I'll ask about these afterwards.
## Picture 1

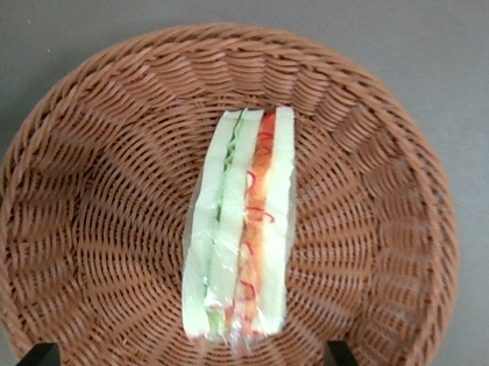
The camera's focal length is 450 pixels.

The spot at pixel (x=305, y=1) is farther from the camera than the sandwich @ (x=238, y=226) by 7.9 centimetres.
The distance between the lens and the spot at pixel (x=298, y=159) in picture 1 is 30.6 centimetres.
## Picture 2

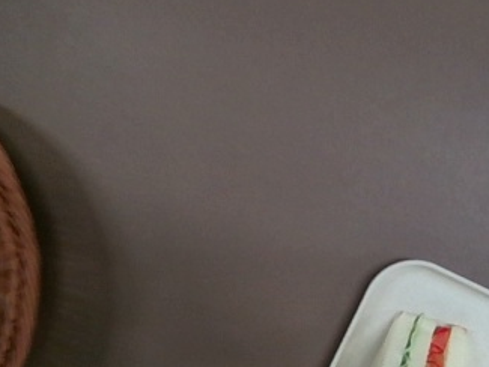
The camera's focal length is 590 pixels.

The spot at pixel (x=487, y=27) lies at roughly 38.6 centimetres from the camera.
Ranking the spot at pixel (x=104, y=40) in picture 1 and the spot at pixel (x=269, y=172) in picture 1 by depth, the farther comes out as the spot at pixel (x=104, y=40) in picture 1.
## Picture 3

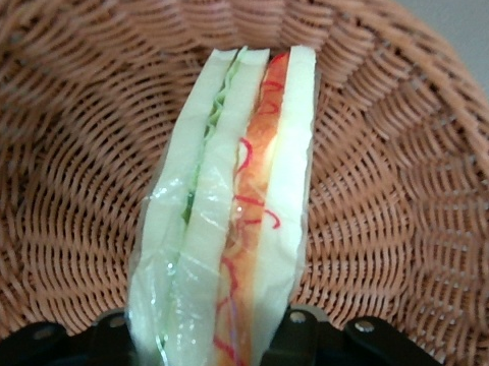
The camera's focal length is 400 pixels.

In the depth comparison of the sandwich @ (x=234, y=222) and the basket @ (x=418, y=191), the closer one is the sandwich.
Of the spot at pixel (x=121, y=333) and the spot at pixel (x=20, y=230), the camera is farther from the spot at pixel (x=20, y=230).
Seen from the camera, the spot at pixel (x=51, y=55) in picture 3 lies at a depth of 17.7 centimetres.
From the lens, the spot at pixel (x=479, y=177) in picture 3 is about 16.3 centimetres away.
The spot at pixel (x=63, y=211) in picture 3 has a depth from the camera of 21.8 centimetres.
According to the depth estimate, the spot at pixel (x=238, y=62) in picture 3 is 16.4 centimetres from the camera.
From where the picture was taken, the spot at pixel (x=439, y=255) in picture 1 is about 26.7 centimetres away.
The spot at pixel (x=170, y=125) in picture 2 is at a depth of 42.6 centimetres.
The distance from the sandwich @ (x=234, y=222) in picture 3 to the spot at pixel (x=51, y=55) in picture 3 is 11.9 centimetres.
